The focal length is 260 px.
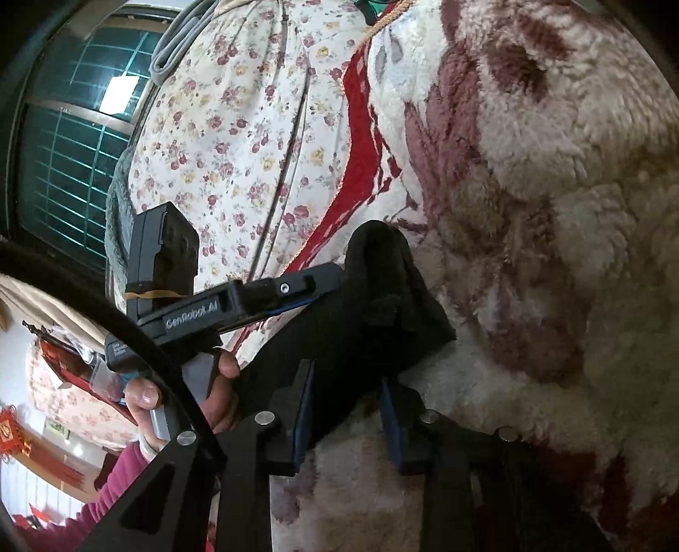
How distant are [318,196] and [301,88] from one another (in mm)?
200

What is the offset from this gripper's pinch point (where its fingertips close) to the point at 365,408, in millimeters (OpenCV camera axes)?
(11, 20, -4)

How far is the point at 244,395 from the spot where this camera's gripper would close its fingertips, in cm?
7.2

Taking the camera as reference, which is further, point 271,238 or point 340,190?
point 271,238

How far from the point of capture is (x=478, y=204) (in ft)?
0.284

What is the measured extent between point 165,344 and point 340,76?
16.23 inches

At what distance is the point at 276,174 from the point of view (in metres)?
0.402

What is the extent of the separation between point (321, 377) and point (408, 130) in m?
0.161

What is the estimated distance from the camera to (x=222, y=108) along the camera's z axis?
382 millimetres

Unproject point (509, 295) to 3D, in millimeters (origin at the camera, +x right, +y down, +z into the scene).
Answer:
(59, -1, 78)

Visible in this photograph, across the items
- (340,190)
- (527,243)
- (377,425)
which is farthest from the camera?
(340,190)

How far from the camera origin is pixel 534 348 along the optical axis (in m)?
0.066

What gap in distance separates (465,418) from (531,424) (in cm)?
2.7

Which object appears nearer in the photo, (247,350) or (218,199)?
(247,350)

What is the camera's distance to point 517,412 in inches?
2.63

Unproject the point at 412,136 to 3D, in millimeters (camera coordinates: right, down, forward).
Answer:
(46, -106, 142)

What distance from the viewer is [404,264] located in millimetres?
130

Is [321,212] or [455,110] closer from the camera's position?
[455,110]

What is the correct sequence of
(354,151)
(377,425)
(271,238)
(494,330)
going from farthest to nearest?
(271,238), (354,151), (377,425), (494,330)

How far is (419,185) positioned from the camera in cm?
18.0

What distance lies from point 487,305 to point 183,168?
62.4 centimetres

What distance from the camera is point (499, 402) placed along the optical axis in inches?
2.95

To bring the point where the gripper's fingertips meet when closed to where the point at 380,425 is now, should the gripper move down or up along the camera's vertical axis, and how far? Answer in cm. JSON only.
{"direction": "down", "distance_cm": 2.3}

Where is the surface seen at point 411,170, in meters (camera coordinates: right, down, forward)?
(0.055, -0.101, 0.184)

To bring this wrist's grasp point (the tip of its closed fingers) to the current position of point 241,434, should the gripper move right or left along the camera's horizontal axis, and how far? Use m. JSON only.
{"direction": "left", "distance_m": 0.033}

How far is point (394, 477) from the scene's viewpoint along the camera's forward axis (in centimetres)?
9.1
